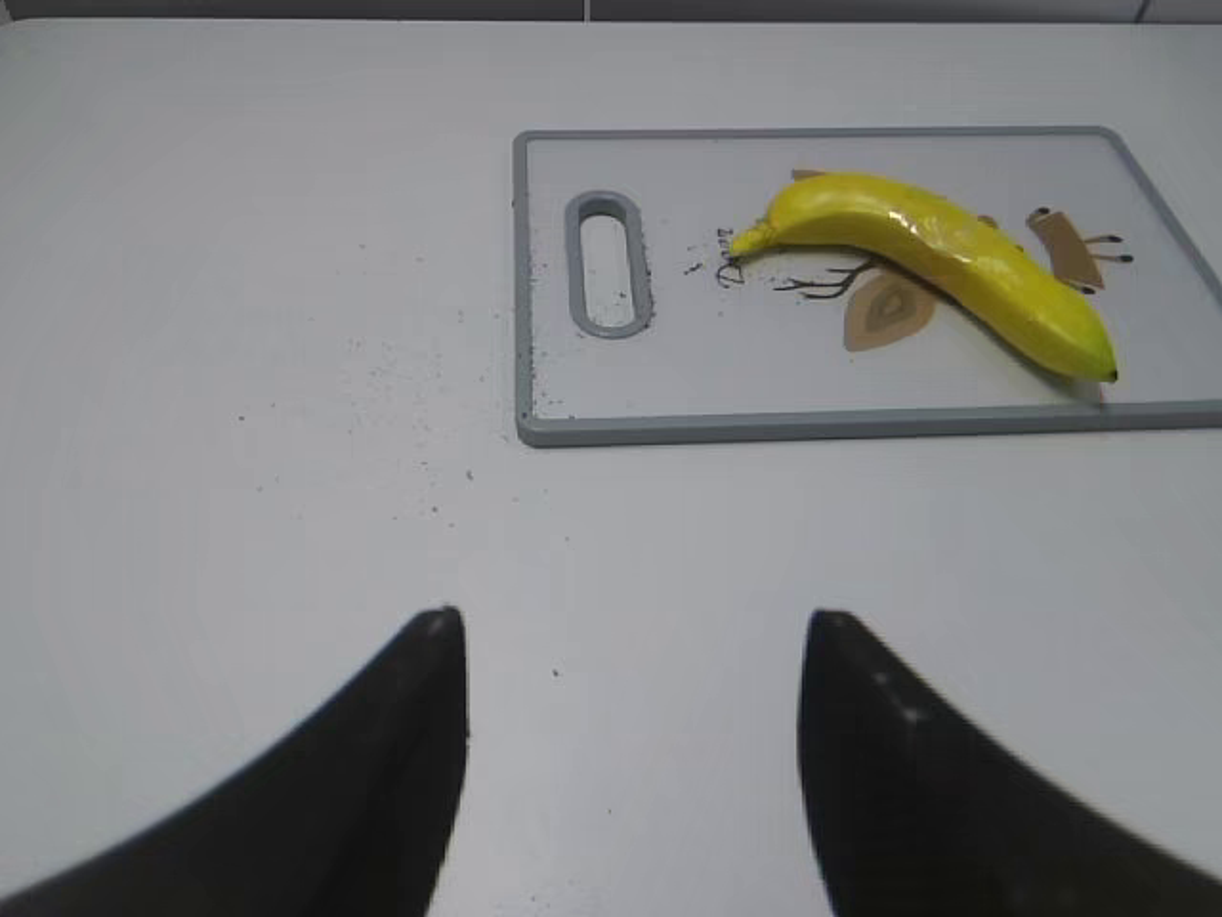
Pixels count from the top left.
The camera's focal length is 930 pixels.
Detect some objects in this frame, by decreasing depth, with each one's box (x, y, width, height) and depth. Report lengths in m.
gray cutting board: [514, 128, 708, 317]; 0.448 m
yellow banana: [729, 174, 388, 208]; 0.426 m

